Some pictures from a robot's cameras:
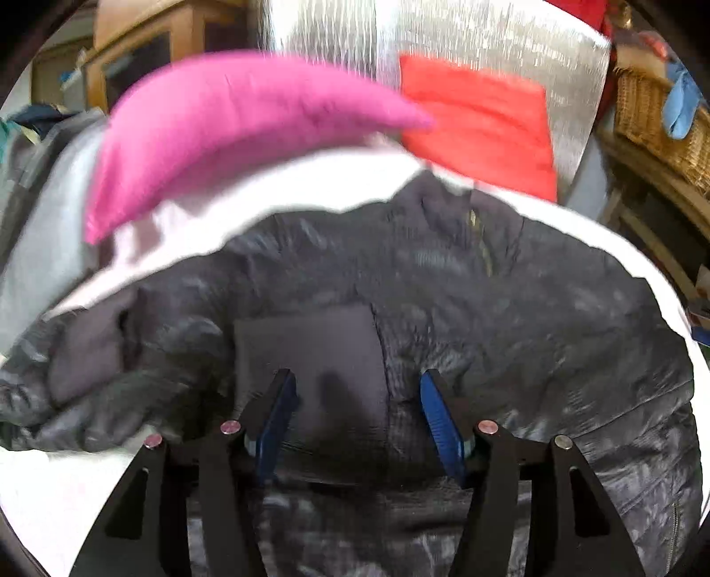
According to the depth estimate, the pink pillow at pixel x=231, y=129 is 8.0 inches from the camera.
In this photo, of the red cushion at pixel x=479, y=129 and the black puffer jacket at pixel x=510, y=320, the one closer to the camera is the black puffer jacket.
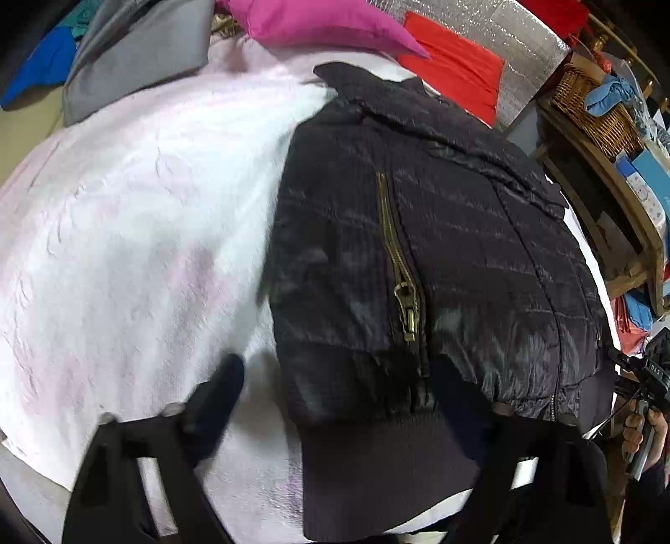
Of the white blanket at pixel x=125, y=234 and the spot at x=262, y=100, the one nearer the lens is the white blanket at pixel x=125, y=234.
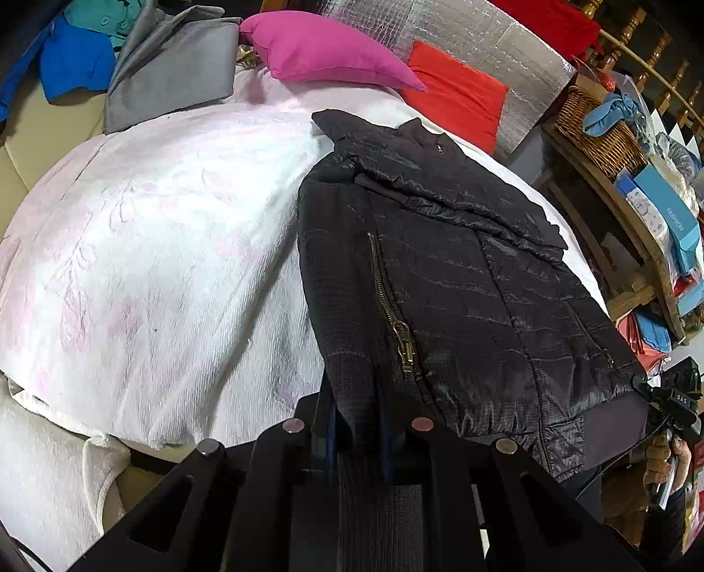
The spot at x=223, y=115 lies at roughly 15.2 inches from the camera.
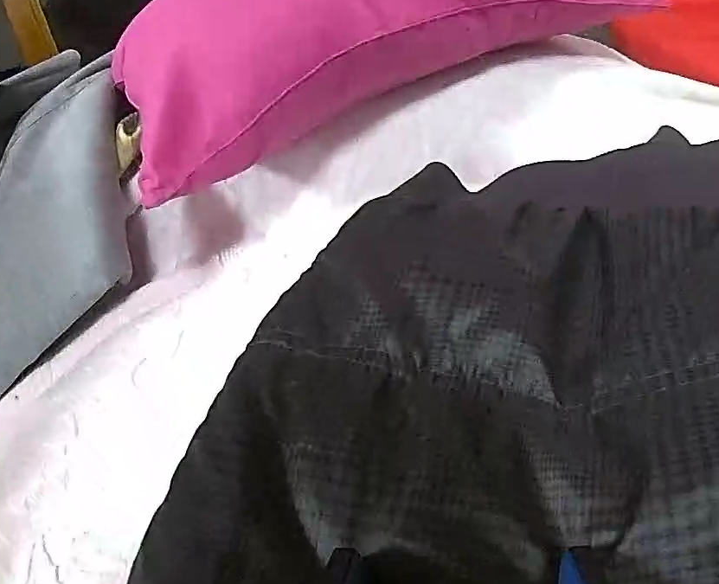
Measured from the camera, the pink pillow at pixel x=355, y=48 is 11.9 inches away.
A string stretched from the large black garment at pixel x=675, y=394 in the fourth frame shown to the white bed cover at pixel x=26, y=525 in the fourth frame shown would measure 12.4 inches.
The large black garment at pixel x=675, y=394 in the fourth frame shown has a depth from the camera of 4.6 inches.
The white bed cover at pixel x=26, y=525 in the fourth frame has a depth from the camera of 9.3 inches.
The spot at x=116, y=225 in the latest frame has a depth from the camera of 15.1 inches.
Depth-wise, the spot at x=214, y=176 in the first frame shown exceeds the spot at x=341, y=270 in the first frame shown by 3.4 inches.
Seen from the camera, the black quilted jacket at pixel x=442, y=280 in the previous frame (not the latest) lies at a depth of 9.0 inches.
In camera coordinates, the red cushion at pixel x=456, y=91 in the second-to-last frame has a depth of 29.0 inches.
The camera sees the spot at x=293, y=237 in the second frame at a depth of 5.6 inches.
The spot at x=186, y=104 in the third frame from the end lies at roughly 8.0 inches from the camera.
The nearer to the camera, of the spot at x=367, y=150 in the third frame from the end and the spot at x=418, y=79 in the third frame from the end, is the spot at x=367, y=150 in the third frame from the end.
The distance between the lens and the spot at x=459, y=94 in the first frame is 16.5 inches.
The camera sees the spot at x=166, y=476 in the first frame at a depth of 1.9 inches.
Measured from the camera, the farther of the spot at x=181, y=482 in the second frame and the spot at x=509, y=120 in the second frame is the spot at x=509, y=120 in the second frame.
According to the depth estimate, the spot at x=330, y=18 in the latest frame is 11.6 inches from the camera.
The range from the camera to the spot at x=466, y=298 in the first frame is 6.2 inches.
